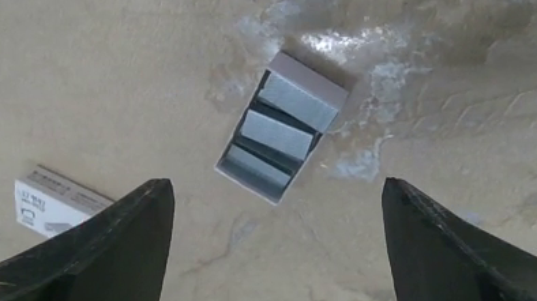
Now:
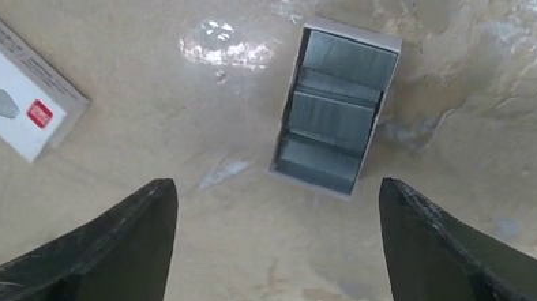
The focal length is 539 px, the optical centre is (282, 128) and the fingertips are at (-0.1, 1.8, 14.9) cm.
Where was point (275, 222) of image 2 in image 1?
[296, 258]
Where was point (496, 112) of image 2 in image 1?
[416, 131]
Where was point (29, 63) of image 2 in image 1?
[77, 197]
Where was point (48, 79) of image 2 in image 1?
[94, 205]
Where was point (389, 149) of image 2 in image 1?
[345, 184]
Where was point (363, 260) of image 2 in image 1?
[375, 271]
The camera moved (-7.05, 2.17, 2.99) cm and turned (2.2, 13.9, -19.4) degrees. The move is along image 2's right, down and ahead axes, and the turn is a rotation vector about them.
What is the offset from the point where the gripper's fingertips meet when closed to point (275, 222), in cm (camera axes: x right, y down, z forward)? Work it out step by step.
In image 1: (296, 258)
Lens distortion: small
Corrected for the turn = (296, 258) rotated by (-2.2, -13.9, 19.4) degrees = (115, 259)
Shift in x = 115 - 275 = -160 px
Pixels from centre = 115 - 282 = -167 px
Depth = (focal length × move right - pixels from centre × move ahead) / shift = (539 × (-7.05) - (-167) × 2.99) / (-160) = (-3799.95 - (-499.33)) / (-160) = -3300.62 / (-160) = 20.6 cm
Right of the camera = (x - centre x) × depth / focal length = (275 - 282) × 20.6 / 539 = -0.3 cm
Down from the camera = (y - centre y) × depth / focal length = (222 - 128) × 20.6 / 539 = 3.6 cm
Offset = (right, down, depth) - fingertips = (-0.3, 3.6, 20.6) - (-0.1, 1.8, 14.9) = (-0.2, 1.8, 5.7) cm
Is that point where the fingertips would close? no
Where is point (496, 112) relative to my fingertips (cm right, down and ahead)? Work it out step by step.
In image 1: (416, 131)
Lens distortion: small
Corrected for the turn = (416, 131) rotated by (-2.2, -13.9, 19.4) degrees = (273, 173)
Shift in x = 273 - 496 = -223 px
Pixels from centre = 273 - 282 = -9 px
Depth = (focal length × move right - pixels from centre × move ahead) / shift = (539 × (-7.05) - (-9) × 2.99) / (-223) = (-3799.95 - (-26.91)) / (-223) = -3773.04 / (-223) = 16.9 cm
Right of the camera = (x - centre x) × depth / focal length = (496 - 282) × 16.9 / 539 = 6.7 cm
Down from the camera = (y - centre y) × depth / focal length = (112 - 128) × 16.9 / 539 = -0.5 cm
Offset = (right, down, depth) - fingertips = (6.7, -0.5, 16.9) - (-0.1, 1.8, 14.9) = (6.8, -2.3, 2.0) cm
Is that point where the fingertips would close? no
